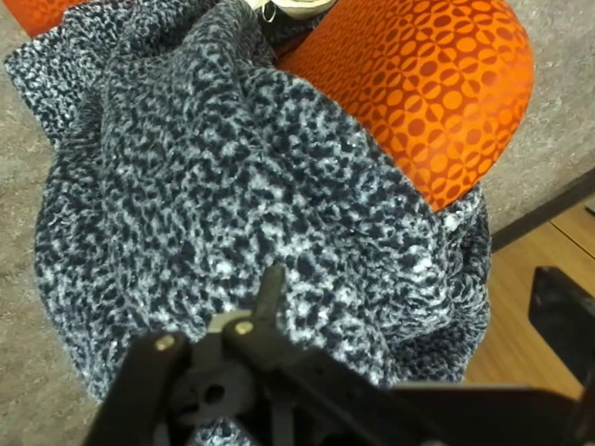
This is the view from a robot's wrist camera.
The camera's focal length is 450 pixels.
> How far off is the surface at column 445, row 261 from whoever took this picture?
(1) 29.5 cm (2) 43.4 cm
1
> i need the depth for the surface at column 432, row 250
(1) 6.2 cm (2) 28.5 cm (3) 2.9 cm (4) 13.2 cm
2
> How do the surface at column 149, row 331 and the surface at column 193, row 411 compare, which is closer to the camera?
(1) the surface at column 193, row 411 (2) the surface at column 149, row 331
1
> Tell me the distance from the viewpoint to the surface at column 442, row 404.
(1) 9.0 cm (2) 19.6 cm
1
